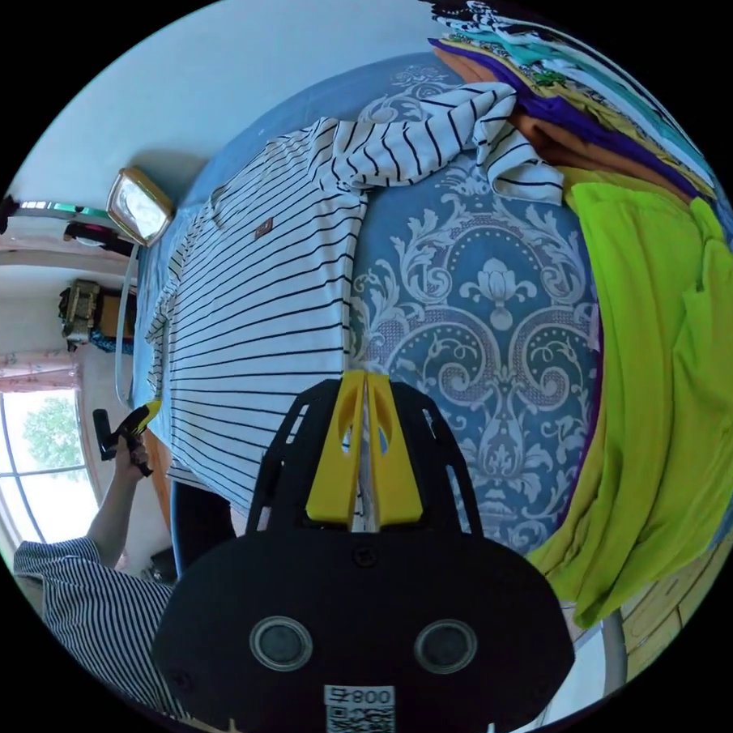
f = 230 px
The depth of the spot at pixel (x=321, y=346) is 12.5 in.
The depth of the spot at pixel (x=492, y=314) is 8.8 in.
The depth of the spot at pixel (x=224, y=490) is 17.2 in.
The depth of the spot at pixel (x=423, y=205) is 10.2 in.
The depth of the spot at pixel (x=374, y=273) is 11.3 in.
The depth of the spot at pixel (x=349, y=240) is 11.5 in.
